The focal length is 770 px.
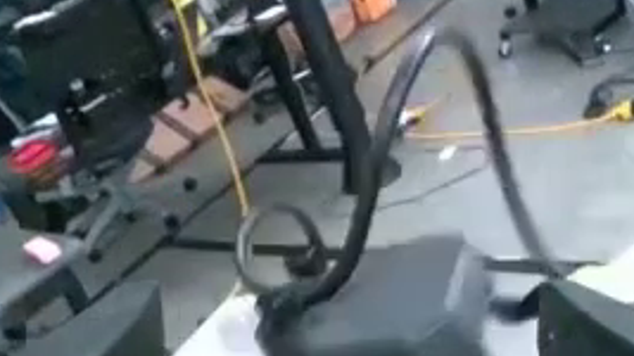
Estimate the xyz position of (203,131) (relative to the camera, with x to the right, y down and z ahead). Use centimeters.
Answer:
(-65.7, -26.6, 442.1)

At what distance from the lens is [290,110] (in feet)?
12.366

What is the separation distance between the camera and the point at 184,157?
170.93 inches

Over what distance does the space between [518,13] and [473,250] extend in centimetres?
441.7

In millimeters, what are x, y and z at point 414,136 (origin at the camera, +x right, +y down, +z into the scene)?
(455, -196, 3659)

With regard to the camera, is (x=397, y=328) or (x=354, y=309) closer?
(x=397, y=328)

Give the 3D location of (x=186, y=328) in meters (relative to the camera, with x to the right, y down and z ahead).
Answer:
(-0.484, 0.557, 2.839)

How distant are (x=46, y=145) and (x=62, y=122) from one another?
0.446 feet

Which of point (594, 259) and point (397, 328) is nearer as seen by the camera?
point (397, 328)

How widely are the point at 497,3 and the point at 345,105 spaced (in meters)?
2.114

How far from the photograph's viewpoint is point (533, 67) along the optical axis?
3.904 meters

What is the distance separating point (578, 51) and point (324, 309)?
12.323ft

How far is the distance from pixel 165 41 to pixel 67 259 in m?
1.720

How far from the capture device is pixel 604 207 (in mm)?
2608

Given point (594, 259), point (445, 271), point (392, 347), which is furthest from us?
point (594, 259)

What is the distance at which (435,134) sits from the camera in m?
3.606

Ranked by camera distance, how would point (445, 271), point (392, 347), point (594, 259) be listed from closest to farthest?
1. point (392, 347)
2. point (445, 271)
3. point (594, 259)

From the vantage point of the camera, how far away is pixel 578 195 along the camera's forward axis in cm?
272.6

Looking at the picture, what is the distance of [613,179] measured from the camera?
2.735 metres

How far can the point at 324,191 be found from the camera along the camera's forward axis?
3461 millimetres

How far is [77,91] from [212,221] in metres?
1.383

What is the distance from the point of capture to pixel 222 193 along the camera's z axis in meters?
3.883
